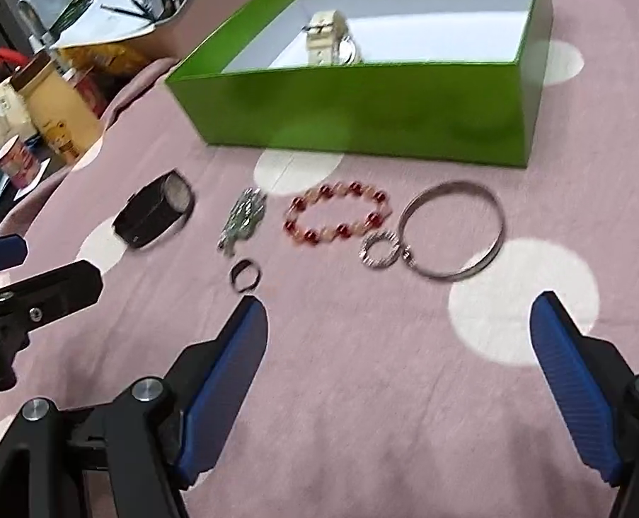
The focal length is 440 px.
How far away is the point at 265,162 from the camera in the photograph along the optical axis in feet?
1.072

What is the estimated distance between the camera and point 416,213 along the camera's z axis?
0.803ft

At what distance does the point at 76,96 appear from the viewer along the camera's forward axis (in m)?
0.451

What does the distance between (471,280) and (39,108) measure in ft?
1.638

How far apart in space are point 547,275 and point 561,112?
126 mm

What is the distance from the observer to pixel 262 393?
220 millimetres

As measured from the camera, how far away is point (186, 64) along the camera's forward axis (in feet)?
1.095

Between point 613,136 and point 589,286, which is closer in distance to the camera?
point 589,286

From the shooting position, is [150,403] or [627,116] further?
[627,116]

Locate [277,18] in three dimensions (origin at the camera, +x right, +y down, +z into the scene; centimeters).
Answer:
(-5.3, -24.7, 40.6)

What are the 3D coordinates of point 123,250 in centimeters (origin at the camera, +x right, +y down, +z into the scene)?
(-16.3, -0.1, 33.6)

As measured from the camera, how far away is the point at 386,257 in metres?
0.237

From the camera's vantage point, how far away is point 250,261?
0.270m

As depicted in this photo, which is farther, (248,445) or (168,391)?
(248,445)

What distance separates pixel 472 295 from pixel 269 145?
0.201 meters

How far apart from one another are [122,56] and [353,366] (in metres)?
0.538

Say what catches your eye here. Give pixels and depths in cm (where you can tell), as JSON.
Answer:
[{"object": "red bead bracelet", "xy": [337, 210]}, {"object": "green box", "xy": [366, 114], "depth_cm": 25.1}, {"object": "silver bangle", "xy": [456, 230]}, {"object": "cream watch", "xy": [332, 39], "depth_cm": 29.8}, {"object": "plain ring", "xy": [245, 274]}, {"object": "small ornate ring", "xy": [380, 253]}]

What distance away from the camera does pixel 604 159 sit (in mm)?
210
